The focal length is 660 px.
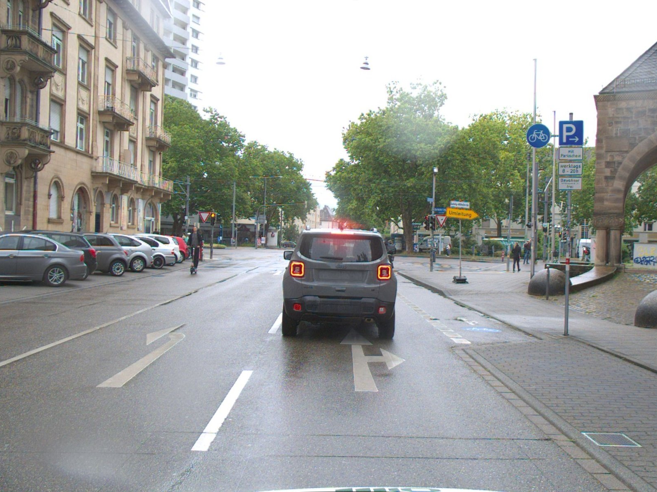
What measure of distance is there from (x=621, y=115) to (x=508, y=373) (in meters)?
19.2

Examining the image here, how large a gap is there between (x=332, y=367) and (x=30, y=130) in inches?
988

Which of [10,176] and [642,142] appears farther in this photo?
[10,176]

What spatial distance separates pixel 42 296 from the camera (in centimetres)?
1708

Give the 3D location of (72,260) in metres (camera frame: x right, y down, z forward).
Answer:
(-7.48, 0.40, 19.66)

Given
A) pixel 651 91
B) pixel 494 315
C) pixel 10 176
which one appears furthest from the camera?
pixel 10 176

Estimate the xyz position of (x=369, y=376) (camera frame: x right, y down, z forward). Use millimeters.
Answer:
(467, 1411, 7502)

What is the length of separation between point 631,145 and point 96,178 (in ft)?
95.1

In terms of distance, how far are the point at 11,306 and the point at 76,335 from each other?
545 centimetres

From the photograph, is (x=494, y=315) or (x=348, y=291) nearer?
(x=348, y=291)

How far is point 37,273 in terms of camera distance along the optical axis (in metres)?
19.0

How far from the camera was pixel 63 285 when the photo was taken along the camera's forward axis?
785 inches

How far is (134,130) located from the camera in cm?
4718

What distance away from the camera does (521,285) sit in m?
22.6

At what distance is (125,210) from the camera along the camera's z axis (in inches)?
1784

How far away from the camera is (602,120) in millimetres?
24324

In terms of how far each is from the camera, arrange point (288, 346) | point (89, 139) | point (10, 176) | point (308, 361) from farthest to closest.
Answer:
point (89, 139) → point (10, 176) → point (288, 346) → point (308, 361)

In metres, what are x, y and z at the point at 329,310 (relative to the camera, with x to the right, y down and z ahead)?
(0.02, 0.91, 9.79)

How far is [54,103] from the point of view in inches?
1336

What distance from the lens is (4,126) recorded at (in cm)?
2830

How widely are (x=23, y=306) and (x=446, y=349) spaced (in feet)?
32.5

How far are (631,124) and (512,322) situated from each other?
558 inches

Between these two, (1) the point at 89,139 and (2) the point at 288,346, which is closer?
(2) the point at 288,346
